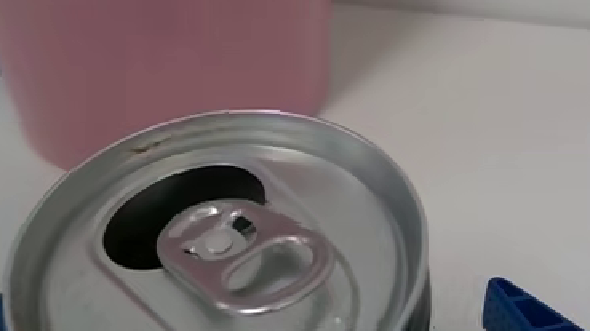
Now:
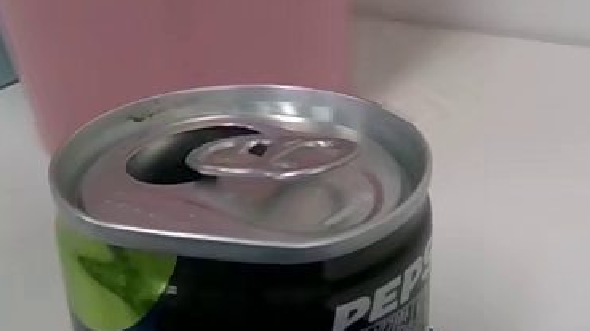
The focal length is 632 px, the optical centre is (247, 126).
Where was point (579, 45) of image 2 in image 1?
[559, 25]
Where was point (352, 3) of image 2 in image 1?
out of view
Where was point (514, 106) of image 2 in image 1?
[495, 89]
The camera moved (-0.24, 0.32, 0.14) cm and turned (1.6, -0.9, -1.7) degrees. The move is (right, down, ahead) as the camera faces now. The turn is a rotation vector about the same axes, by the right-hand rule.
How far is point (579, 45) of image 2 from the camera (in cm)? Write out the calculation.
Same point in image 1: (559, 25)
Lens distortion: small
Corrected for the turn = (559, 25) rotated by (-1.6, 0.9, 1.7) degrees = (573, 52)
Disparity in y = 52 − 45 = 7 px, too small to triangulate
Estimated depth ≈ 31.1 cm
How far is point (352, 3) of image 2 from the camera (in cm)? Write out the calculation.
Same point in image 1: out of view, so can't triangulate
Estimated depth ≈ 35.9 cm
